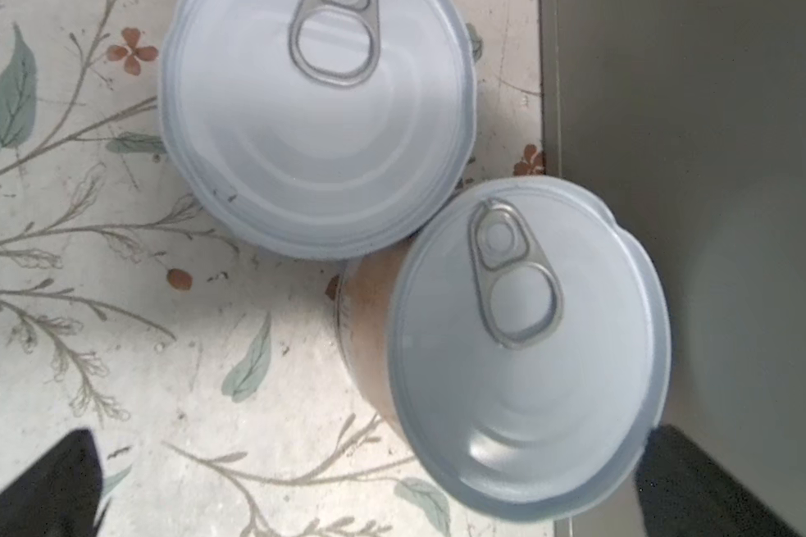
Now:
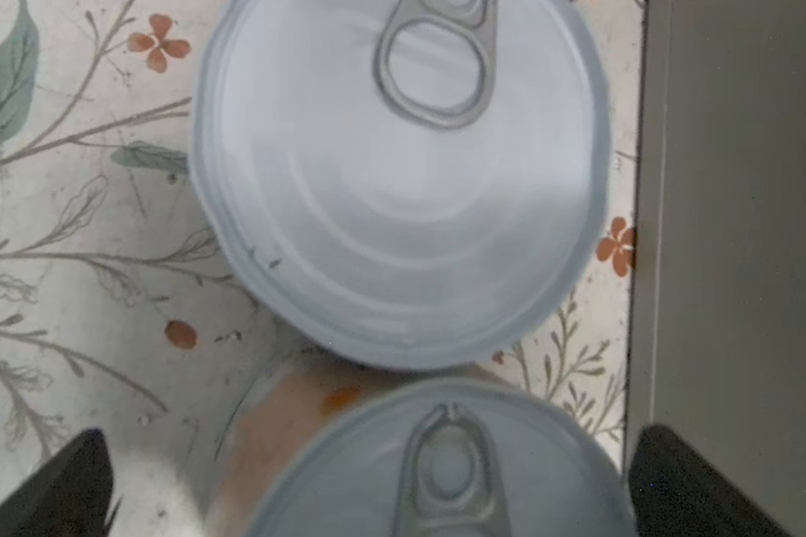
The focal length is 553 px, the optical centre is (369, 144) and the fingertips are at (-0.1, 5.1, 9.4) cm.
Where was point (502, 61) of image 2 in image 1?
[385, 32]
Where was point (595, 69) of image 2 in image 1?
[459, 27]
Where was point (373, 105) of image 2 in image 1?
[291, 77]
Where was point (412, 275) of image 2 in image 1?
[338, 194]
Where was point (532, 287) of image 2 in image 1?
[430, 188]
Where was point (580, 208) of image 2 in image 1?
[459, 128]
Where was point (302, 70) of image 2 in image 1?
[235, 59]
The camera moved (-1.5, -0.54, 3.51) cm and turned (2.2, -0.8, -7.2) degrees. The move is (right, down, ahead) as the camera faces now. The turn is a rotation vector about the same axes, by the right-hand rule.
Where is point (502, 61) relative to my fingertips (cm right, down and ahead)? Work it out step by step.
In image 1: (385, 32)
Lens distortion: small
Without the rotation = (385, 32) rotated by (-2.2, 0.8, 7.2) degrees = (405, 57)
Disparity in x = 405 - 502 = -97 px
Pixels from centre = 405 - 369 = 36 px
Depth = (focal length * move right - pixels from centre * move ahead) / disparity = (553 * (-1.5) - 36 * 3.51) / (-97) = (-829.5 - 126.36) / (-97) = -955.86 / (-97) = 9.9 cm
Right of the camera = (x - centre x) * depth / focal length = (502 - 369) * 9.9 / 553 = 2.4 cm
Down from the camera = (y - centre y) * depth / focal length = (61 - 144) * 9.9 / 553 = -1.5 cm
From the fingertips = (right, down, depth) - fingertips = (2.4, -1.5, 9.9) - (-0.1, 5.1, 9.4) = (2.5, -6.6, 0.5) cm
Between the fingers? no
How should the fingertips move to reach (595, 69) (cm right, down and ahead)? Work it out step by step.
In image 1: (459, 27)
Lens distortion: small
Without the rotation = (459, 27) rotated by (-2.2, 0.8, 7.2) degrees = (479, 61)
Disparity in x = 479 - 595 = -116 px
Pixels from centre = 479 - 369 = 110 px
Depth = (focal length * move right - pixels from centre * move ahead) / disparity = (553 * (-1.5) - 110 * 3.51) / (-116) = (-829.5 - 386.1) / (-116) = -1215.6 / (-116) = 10.5 cm
Right of the camera = (x - centre x) * depth / focal length = (595 - 369) * 10.5 / 553 = 4.3 cm
Down from the camera = (y - centre y) * depth / focal length = (69 - 144) * 10.5 / 553 = -1.4 cm
From the fingertips = (right, down, depth) - fingertips = (4.3, -1.4, 10.5) - (-0.1, 5.1, 9.4) = (4.4, -6.5, 1.1) cm
Between the fingers? no
